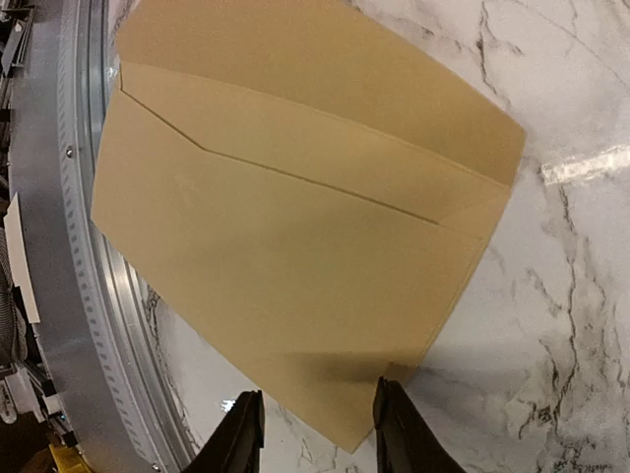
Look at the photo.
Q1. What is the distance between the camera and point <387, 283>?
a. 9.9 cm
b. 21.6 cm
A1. a.

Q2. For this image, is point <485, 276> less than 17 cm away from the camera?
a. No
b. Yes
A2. b.

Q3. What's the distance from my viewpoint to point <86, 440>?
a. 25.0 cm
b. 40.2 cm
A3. b.

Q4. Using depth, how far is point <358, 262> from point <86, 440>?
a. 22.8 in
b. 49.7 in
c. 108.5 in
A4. a.

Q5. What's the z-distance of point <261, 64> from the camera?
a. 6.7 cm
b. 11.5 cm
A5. b.

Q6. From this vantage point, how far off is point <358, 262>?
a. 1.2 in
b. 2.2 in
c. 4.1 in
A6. c.

